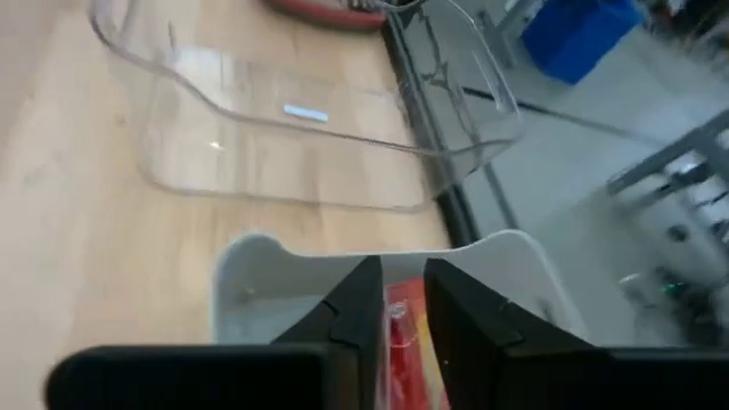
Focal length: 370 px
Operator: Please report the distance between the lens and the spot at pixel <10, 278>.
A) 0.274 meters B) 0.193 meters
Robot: B
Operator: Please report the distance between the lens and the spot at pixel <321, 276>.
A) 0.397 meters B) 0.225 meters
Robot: B
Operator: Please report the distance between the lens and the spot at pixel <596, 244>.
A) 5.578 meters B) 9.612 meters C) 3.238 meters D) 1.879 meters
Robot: D
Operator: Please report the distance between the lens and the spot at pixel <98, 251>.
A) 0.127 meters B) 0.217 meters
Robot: B
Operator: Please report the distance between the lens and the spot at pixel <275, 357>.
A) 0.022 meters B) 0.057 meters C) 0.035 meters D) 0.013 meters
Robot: C
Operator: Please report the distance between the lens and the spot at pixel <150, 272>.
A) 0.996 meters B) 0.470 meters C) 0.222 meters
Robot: C
